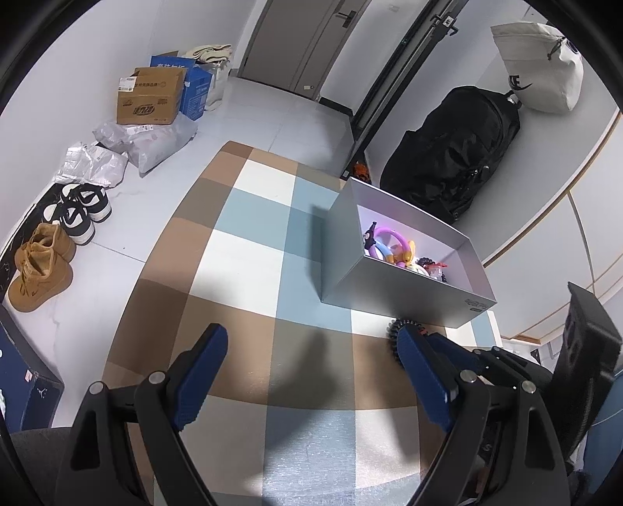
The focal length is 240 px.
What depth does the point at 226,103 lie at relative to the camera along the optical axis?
128.4cm

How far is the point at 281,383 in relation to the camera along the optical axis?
14.1 cm

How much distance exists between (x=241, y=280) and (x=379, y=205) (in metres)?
0.150

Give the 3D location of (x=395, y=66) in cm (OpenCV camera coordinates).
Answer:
(68.8, -162.1, 136.3)

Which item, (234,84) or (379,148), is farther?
(234,84)

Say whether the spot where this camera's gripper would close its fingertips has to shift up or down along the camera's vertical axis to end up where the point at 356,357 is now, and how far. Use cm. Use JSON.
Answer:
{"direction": "down", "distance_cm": 3.7}

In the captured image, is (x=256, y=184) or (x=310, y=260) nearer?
(x=310, y=260)

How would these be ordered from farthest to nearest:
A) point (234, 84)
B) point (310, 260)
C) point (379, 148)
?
point (234, 84), point (379, 148), point (310, 260)

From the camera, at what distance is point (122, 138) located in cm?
60.5

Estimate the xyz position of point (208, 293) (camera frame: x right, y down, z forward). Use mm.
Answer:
(-72, 20, 156)

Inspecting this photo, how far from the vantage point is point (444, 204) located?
486 millimetres

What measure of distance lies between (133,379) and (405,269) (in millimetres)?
191

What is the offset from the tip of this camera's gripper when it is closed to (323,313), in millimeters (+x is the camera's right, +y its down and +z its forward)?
(10, 3, 57)

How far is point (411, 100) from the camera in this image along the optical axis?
0.923 meters

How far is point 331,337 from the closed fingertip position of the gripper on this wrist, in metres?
0.054

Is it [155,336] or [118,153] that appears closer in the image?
[155,336]

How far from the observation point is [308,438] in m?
0.124

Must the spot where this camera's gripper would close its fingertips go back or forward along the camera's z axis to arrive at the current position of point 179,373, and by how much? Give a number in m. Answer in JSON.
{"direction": "back", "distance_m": 0.059}

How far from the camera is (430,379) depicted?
74 millimetres

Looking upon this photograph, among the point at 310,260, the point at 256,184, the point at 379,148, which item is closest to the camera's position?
the point at 310,260

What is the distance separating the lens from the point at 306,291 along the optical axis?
0.632 ft

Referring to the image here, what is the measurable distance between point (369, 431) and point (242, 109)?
1725 mm

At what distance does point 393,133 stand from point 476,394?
4.190 ft

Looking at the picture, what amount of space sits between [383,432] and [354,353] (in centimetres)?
7.0

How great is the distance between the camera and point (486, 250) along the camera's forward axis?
0.440m

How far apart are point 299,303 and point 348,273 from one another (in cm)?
4.7

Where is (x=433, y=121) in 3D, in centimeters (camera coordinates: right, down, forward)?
(31.6, -37.1, 47.9)
